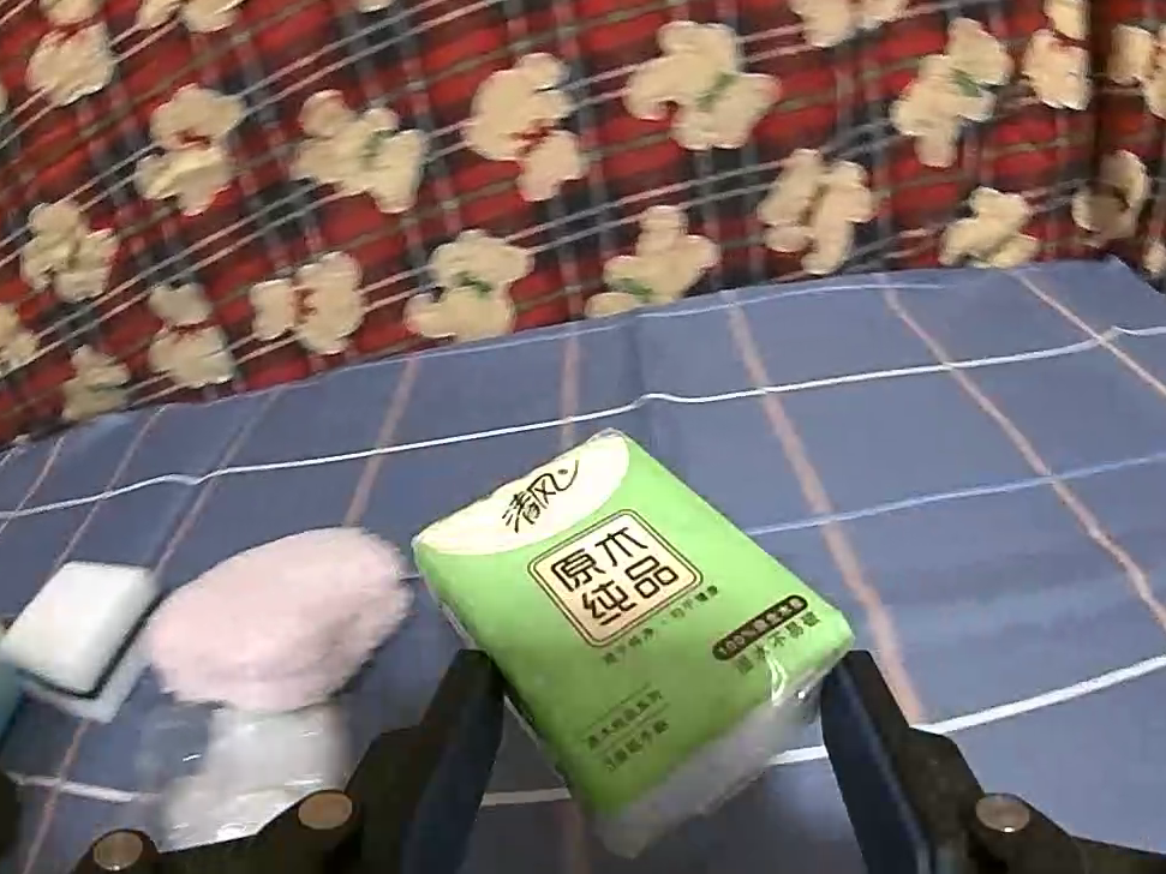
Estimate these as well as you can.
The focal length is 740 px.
Moving the blue checked cloth @ x=1119, y=568 away from the photo's centre by pushing: which side is the pusher on, right or left? left
Which half of the frame is the worse place to drop a tool that must not touch the part of the blue checked cloth @ x=1119, y=568, left or right? right
